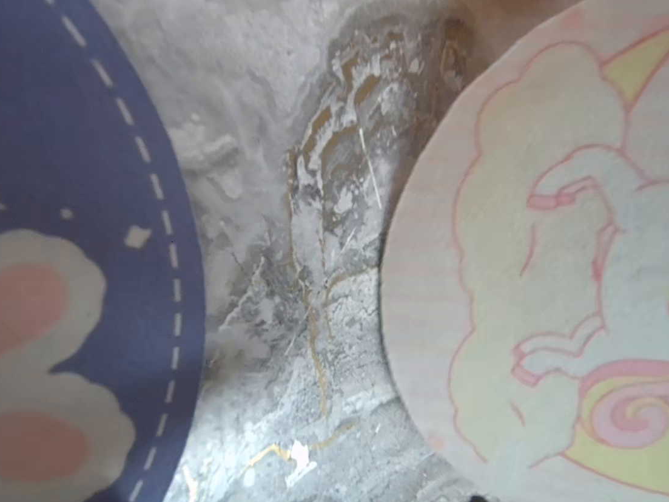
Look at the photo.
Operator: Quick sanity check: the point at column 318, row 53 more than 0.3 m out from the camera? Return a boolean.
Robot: false
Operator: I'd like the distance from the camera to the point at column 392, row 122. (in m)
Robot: Around 0.146 m.
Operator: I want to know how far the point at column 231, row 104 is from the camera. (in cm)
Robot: The point at column 231, row 104 sits about 10.7 cm away.
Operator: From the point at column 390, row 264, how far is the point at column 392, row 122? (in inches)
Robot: Close to 1.8 in.
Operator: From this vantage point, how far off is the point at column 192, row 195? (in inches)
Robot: It's roughly 4.0 in from the lens.
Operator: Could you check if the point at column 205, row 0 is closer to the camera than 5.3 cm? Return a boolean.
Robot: false
